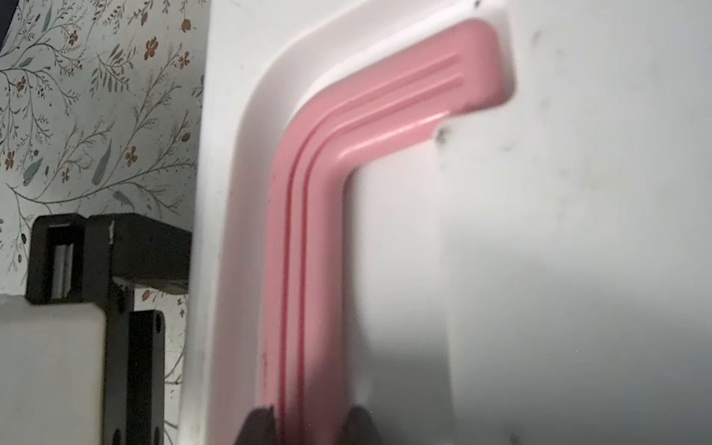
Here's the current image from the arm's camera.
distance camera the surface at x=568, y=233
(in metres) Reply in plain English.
The z-distance from the camera to the surface at x=568, y=233 is 0.08 m.
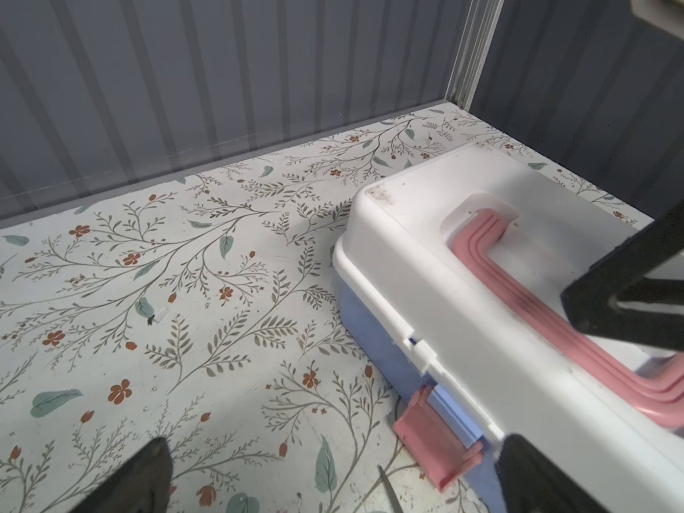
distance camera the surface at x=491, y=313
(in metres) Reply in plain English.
The z-distance from the camera to the surface at x=491, y=313 is 0.16 m.
